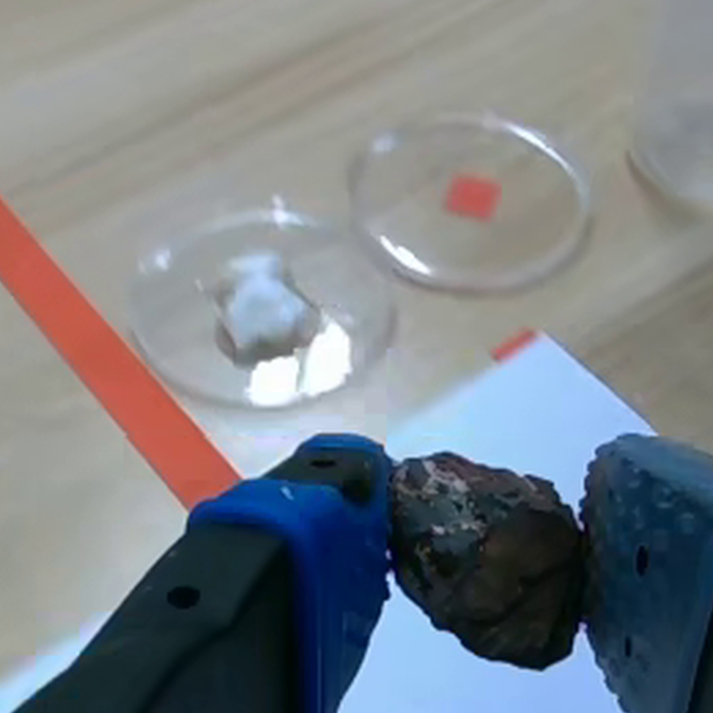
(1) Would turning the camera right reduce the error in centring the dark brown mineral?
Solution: yes
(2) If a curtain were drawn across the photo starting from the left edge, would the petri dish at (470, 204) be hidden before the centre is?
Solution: no
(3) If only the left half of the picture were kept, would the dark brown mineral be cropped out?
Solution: yes
